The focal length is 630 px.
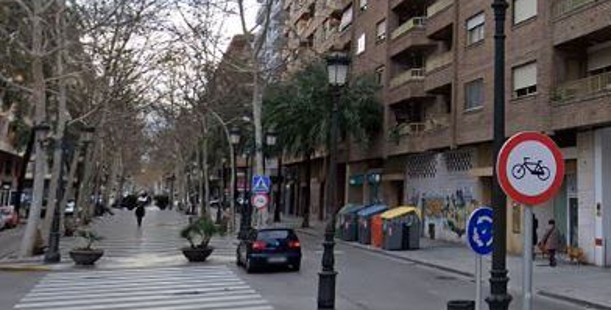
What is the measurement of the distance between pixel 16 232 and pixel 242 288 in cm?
3209

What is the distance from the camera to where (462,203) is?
27.5m

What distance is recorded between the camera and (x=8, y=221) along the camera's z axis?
1851 inches

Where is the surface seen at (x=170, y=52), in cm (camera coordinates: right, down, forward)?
(-563, -449, 2976)

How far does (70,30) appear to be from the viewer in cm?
2505

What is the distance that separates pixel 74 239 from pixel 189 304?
2276 centimetres

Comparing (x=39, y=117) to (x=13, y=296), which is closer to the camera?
(x=13, y=296)

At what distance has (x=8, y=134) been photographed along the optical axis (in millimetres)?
57423

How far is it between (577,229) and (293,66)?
24778 millimetres

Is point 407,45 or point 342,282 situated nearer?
point 342,282

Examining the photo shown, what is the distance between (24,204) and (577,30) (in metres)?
53.2

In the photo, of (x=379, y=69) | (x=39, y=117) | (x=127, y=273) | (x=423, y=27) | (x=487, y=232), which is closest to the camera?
(x=487, y=232)

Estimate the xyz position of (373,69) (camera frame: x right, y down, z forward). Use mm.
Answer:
(4228, -5068, 37656)

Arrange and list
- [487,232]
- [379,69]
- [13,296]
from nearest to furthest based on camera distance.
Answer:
[487,232]
[13,296]
[379,69]

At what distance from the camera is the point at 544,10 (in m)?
20.8

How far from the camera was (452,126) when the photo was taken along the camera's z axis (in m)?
26.4

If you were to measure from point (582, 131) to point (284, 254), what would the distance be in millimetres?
10418

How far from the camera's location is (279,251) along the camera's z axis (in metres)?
19.3

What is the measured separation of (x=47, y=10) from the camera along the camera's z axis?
2379 cm

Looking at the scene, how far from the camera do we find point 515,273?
17184mm

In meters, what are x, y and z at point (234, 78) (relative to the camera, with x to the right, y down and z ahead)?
(-3.60, -4.19, 36.70)

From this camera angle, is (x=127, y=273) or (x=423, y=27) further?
(x=423, y=27)

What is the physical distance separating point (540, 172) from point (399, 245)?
22215 mm
